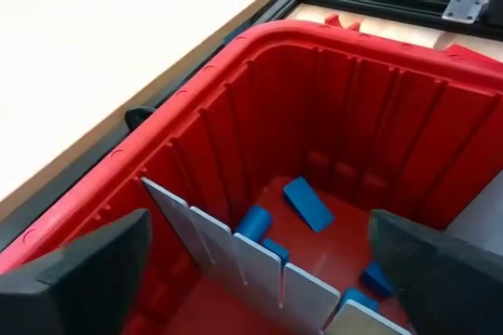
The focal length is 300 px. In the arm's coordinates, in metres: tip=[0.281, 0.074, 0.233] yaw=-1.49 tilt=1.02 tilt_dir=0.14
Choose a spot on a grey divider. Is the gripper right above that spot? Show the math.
Grey divider: at (358, 320)
Where the gripper would land: (267, 332)
Gap right in the picture ≈ 0.047 m
Gap up in the picture ≈ -0.018 m, ignoring height (the point only appears above the landing spot because of the viewpoint)
Picture right, in the arm's axes = (cos(yaw), sin(yaw)) = (cos(-1.49), sin(-1.49)) = (0.081, -0.997)
Picture up, in the arm's axes = (-sin(yaw), cos(yaw)) = (0.997, 0.081)
Move = gap right * picture right + gap up * picture up = 0.047 * (0.081, -0.997) + (-0.018) * (0.997, 0.081) = (-0.014, -0.048) m
New position = tip + move = (0.281, 0.074) + (-0.014, -0.048) = (0.267, 0.026) m
Distance to move = sqrt((-0.014)^2 + (-0.048)^2) = 0.050 m
Lined up (within 0.02 m)? 0.050 >= 0.02, so no
